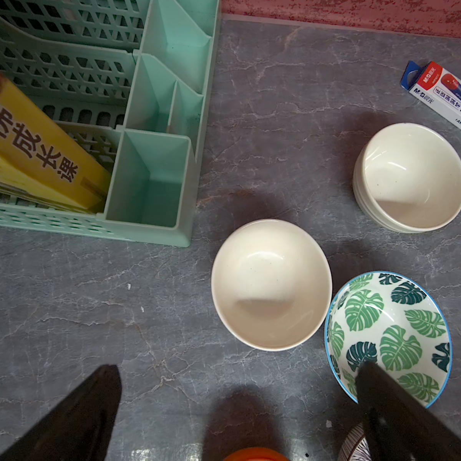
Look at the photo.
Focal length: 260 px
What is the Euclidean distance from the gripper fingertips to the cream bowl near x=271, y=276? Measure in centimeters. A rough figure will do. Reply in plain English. Measured from the fingertips, the cream bowl near x=271, y=276 is 21 centimeters away.
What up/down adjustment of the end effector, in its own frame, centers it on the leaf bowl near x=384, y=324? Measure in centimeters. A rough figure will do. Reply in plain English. The gripper's vertical error to the leaf bowl near x=384, y=324, expressed in its own frame, is 13 centimeters down.
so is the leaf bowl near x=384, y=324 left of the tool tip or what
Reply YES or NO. NO.
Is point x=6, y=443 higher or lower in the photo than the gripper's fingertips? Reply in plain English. Point x=6, y=443 is lower in the photo.
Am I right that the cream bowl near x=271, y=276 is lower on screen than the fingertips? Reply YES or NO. NO.
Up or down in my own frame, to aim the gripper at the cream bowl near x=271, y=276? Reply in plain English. In the gripper's frame, the vertical direction toward the cream bowl near x=271, y=276 is down.
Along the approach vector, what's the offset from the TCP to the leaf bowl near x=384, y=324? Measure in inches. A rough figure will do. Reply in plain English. The forward offset of the leaf bowl near x=384, y=324 from the gripper's fingertips along the tool axis is 6 inches.
